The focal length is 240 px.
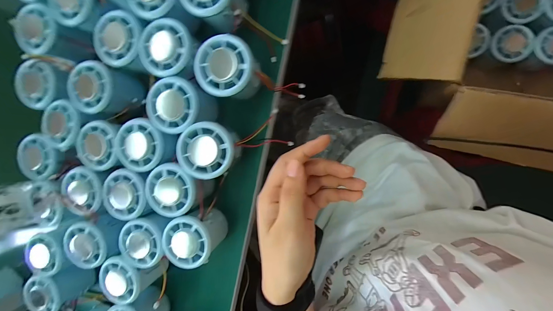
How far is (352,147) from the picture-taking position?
1.304 ft

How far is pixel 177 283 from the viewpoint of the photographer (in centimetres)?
32.4

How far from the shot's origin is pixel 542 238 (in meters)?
0.201

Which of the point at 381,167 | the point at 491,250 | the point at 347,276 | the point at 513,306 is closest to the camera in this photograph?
the point at 513,306

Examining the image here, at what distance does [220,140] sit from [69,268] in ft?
0.958

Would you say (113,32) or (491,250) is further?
(113,32)

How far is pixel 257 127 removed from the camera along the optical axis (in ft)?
0.943

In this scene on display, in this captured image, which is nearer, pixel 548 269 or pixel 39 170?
pixel 548 269

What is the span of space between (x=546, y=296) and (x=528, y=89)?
1.429 feet

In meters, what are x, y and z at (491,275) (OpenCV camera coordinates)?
(0.154, 0.086, 0.171)

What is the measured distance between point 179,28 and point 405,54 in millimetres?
310

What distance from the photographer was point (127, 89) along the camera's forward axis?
306 millimetres

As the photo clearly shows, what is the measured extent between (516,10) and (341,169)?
0.430 meters

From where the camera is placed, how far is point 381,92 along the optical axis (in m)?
0.781

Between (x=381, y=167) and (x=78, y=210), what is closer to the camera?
(x=78, y=210)

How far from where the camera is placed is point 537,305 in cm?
14.6

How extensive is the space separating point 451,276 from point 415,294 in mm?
36

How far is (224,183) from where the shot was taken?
0.303m

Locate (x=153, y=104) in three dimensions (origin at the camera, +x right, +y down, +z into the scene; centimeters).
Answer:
(-12.9, -5.4, 25.1)

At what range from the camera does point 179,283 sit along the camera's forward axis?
0.324m

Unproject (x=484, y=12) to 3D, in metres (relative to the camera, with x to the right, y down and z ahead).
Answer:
(0.336, -0.231, 0.386)

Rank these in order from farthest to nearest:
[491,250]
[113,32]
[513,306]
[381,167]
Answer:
1. [381,167]
2. [113,32]
3. [491,250]
4. [513,306]

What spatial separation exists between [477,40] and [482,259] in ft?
1.221
